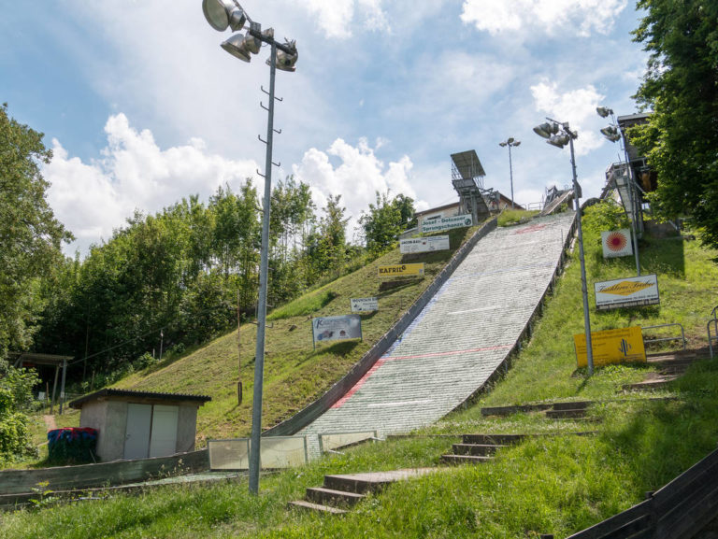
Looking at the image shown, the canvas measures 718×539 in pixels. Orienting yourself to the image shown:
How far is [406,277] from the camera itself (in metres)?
40.4

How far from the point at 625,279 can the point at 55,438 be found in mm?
24102

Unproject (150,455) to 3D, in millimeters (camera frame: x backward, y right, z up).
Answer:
(-18719, -7083, -6335)

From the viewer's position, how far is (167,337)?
51.1 m

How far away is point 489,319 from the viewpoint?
28.3 m

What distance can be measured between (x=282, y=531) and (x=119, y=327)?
47410 mm

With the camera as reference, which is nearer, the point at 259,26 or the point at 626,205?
the point at 259,26

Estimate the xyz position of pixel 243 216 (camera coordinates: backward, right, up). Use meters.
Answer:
(-57.50, -12.08, 5.57)

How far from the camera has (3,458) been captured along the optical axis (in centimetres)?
1831

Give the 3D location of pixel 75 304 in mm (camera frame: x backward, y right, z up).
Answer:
(-51531, -26598, -3330)

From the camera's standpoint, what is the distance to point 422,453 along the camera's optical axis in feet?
36.6

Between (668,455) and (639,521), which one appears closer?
(639,521)

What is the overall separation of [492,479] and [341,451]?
7597 mm

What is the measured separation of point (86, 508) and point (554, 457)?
7.77 m

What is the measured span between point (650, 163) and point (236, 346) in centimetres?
2678

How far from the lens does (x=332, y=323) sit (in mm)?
29609

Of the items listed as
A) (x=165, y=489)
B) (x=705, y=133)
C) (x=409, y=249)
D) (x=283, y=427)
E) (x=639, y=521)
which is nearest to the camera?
(x=639, y=521)

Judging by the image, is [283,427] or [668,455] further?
[283,427]

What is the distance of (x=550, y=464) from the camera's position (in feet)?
25.4

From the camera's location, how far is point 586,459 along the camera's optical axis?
7.70m

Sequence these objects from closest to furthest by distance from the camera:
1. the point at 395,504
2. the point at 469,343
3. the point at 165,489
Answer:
1. the point at 395,504
2. the point at 165,489
3. the point at 469,343

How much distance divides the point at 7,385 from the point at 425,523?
23.6 meters

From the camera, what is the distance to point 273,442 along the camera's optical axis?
1327 centimetres
